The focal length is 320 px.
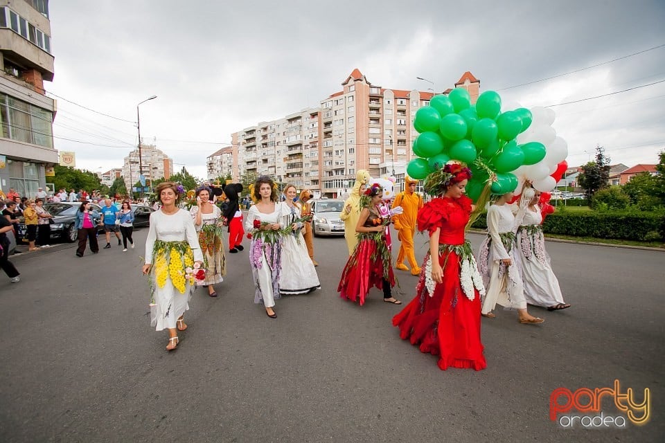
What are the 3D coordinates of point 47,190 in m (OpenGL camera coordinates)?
(-20.77, 2.30, -23.62)

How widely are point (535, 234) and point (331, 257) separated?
5.58 meters

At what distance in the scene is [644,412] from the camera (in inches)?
101

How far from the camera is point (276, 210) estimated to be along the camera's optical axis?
16.9 ft

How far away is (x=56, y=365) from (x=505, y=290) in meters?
5.51

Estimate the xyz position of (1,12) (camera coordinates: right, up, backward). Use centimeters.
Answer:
(-2021, 1276, -1981)

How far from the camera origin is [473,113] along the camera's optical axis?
3660 millimetres

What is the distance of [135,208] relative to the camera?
18.9m

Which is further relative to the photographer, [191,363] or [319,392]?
[191,363]

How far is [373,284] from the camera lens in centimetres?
541

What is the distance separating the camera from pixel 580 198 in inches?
1857

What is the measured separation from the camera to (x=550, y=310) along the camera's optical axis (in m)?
4.77

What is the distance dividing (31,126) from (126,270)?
2245cm

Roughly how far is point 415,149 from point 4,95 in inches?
1061

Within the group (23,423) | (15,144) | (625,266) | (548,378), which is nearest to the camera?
(23,423)

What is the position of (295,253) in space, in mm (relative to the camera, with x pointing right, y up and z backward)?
(-648, -564, -5672)

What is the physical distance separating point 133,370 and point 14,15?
28.9m

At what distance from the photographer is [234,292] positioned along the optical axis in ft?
20.2

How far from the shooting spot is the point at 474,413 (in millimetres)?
2561

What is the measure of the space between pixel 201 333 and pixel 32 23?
30.3 meters

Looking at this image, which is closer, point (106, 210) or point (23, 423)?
point (23, 423)

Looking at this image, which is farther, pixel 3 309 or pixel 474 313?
pixel 3 309

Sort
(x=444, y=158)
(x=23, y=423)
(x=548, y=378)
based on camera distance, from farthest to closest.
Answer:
1. (x=444, y=158)
2. (x=548, y=378)
3. (x=23, y=423)
